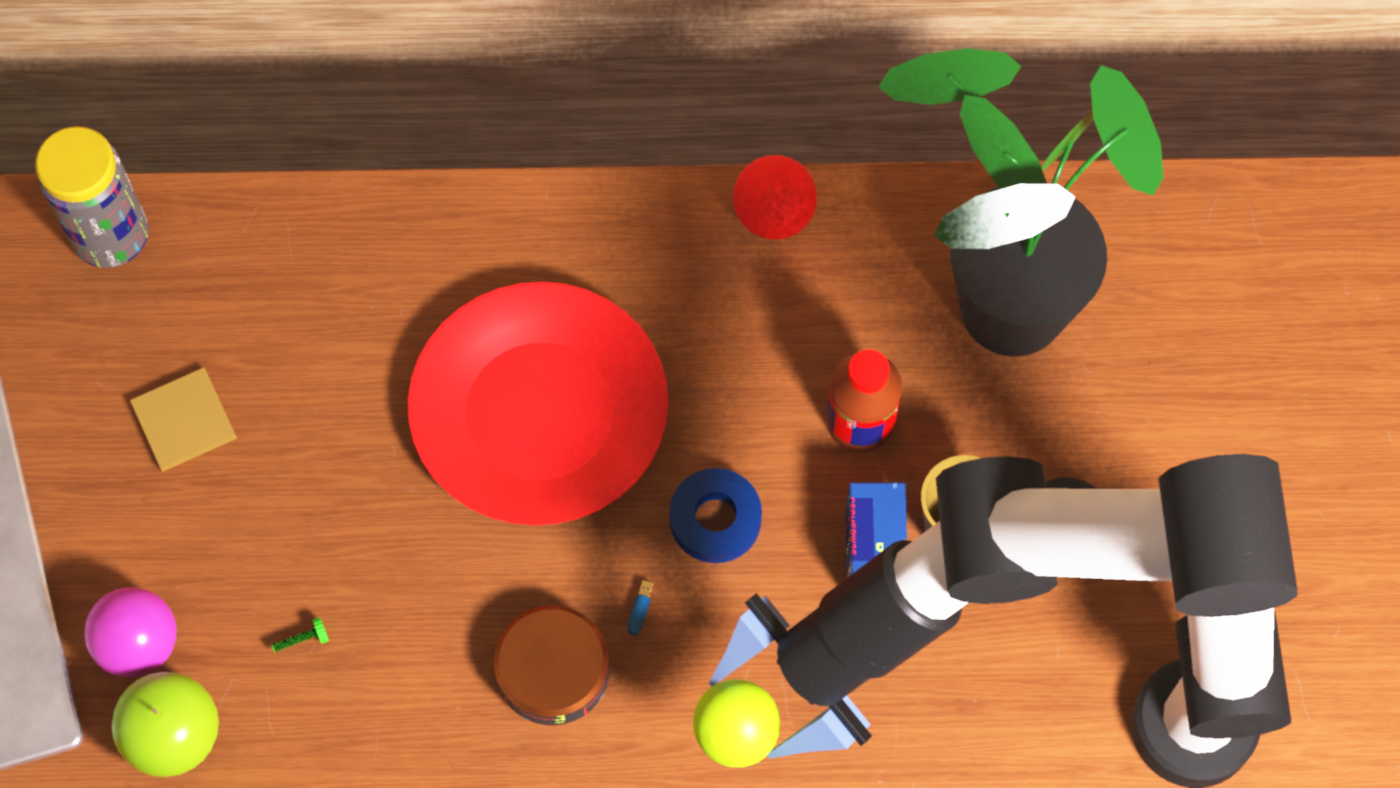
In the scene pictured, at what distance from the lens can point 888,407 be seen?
198.5cm

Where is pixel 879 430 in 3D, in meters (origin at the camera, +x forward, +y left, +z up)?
(2.018, -0.137, -0.028)

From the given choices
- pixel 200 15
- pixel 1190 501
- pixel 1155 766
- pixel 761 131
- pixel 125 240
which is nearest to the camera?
pixel 1190 501

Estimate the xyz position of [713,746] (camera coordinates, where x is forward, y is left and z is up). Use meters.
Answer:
(1.838, -0.009, -0.244)

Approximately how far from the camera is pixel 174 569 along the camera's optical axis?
2.021m

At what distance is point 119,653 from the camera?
193.8cm

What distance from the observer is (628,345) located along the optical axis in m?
2.069

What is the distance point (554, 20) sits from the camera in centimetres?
232.4

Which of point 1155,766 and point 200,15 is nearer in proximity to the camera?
point 1155,766

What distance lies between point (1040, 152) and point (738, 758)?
3.101ft

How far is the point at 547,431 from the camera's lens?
6.751ft

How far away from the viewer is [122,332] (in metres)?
2.090

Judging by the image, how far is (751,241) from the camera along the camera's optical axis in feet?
6.956

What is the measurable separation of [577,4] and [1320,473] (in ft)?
2.464

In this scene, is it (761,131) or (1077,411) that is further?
(761,131)

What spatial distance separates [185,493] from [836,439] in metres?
0.504

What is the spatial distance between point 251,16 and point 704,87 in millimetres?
421
